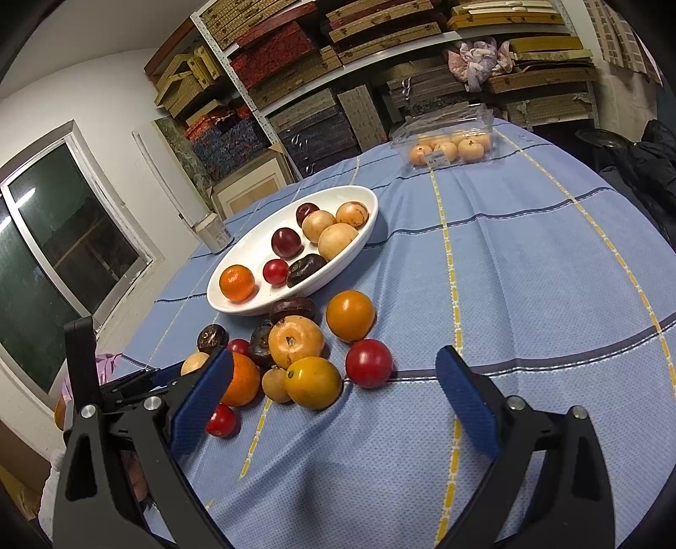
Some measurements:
Q1. Let me know the depth of the spot at 365,300.
[A] 38.3 cm [B] 149.0 cm [C] 19.4 cm [D] 75.6 cm
A1. [C]

Q2. What's the range from the camera to the spot at 266,103?
[A] 57.4 cm [B] 14.2 cm [C] 115.3 cm [D] 28.6 cm
A2. [C]

Q3. does the spot at 390,410 exceed 20 cm in distance from the camera
[A] Yes [B] No
A3. [B]

Q4. Report the depth value at the spot at 231,112.
[A] 51.2 cm [B] 87.0 cm [C] 147.9 cm [D] 30.1 cm
A4. [C]

Q5. distance camera the spot at 147,135
[A] 116.8 cm [B] 46.7 cm [C] 73.8 cm [D] 184.6 cm
A5. [A]

